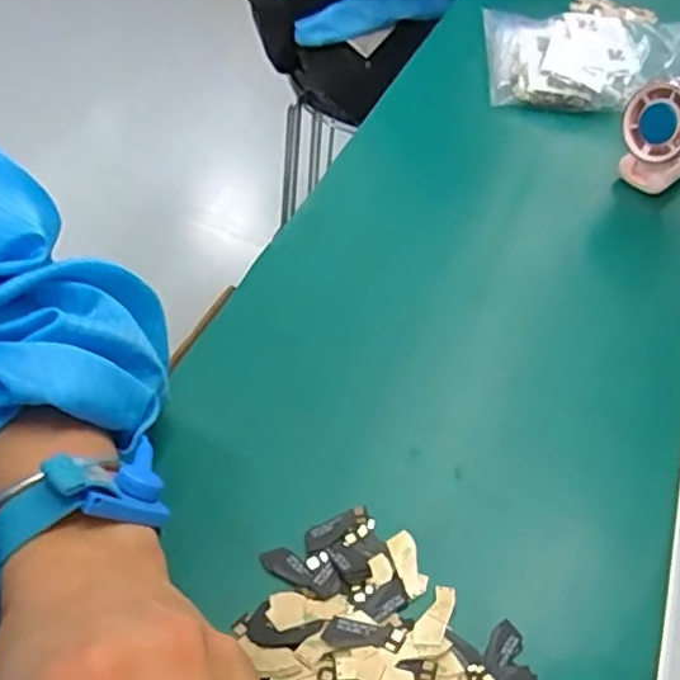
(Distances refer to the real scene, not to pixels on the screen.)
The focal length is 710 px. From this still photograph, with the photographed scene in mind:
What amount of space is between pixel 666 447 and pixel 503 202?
28.5 centimetres

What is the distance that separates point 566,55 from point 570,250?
22.6 cm

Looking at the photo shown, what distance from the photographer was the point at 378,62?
103.1 cm

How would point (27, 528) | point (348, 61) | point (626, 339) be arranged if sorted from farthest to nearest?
point (348, 61) → point (626, 339) → point (27, 528)

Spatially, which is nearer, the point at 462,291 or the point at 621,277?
the point at 621,277

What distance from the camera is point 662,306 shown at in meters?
0.52

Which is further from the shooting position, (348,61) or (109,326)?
(348,61)

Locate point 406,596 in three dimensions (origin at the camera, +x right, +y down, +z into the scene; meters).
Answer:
(0.032, 0.125, 0.332)

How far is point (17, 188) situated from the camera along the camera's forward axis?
34.7cm

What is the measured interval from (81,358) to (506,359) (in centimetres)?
36.7

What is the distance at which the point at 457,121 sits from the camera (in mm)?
703

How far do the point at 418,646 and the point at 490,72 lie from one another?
0.56 meters

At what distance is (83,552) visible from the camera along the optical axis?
23.4 centimetres

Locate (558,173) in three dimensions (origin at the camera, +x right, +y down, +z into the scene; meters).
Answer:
(0.199, -0.147, 0.655)

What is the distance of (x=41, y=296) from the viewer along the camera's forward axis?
0.33 meters

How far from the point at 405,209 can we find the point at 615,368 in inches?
9.89

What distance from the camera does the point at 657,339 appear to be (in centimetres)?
50.1

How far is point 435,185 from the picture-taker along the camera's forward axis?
26.47 inches

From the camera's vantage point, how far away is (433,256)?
0.64m

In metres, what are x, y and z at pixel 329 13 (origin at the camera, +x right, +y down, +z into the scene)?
(-0.007, -0.413, 1.011)

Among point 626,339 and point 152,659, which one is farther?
point 626,339

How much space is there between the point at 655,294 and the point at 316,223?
0.988 ft

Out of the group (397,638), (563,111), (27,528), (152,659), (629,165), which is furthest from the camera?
(563,111)
